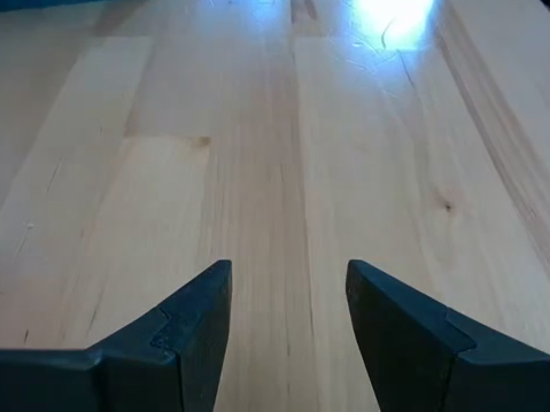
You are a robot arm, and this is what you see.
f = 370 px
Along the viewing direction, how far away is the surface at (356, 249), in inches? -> Approximately 6.3 inches.
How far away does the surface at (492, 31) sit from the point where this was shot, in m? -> Approximately 0.264 metres.
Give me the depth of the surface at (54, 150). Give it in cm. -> Approximately 18.9 centimetres.
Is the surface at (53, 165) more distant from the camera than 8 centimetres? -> Yes.
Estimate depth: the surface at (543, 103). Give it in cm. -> Approximately 21.9 centimetres.
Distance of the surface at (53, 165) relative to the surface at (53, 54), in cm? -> Approximately 10.6 centimetres.
